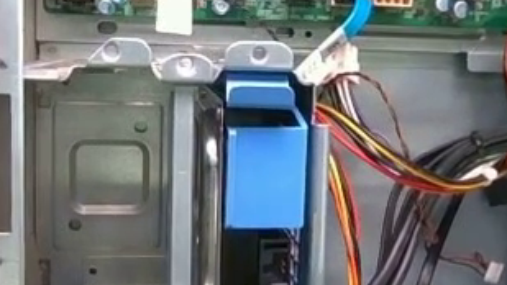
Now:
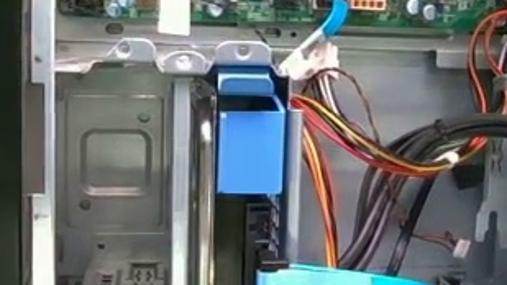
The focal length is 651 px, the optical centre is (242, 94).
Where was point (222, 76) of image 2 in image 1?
[231, 83]
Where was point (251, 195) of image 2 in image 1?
[267, 230]
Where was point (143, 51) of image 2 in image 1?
[136, 54]
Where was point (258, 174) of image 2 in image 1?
[275, 202]
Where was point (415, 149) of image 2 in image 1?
[448, 164]
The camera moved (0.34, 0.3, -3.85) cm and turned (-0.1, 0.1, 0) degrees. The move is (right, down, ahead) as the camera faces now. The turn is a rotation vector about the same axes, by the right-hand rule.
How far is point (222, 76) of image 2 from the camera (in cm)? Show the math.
In image 1: (231, 83)
Lens distortion: small
Corrected for the turn = (231, 83) rotated by (0.1, -0.1, 0) degrees = (230, 82)
Disparity in x = 230 - 222 = 8 px, too small to triangulate
Depth ≈ 20.1 cm
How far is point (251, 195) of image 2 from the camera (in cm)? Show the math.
In image 1: (267, 230)
Lens distortion: small
Corrected for the turn = (267, 230) rotated by (0.1, -0.1, 0) degrees = (266, 229)
Disparity in y = 229 - 195 = 34 px
Pixels from centre = 229 - 94 = 135 px
Depth = (focal length × move down - pixels from centre × move ahead) / disparity = (651 × 0.3 - 135 × (-3.85)) / 34 = (195.3 - (-519.75)) / 34 = 715.05 / 34 = 21.0 cm
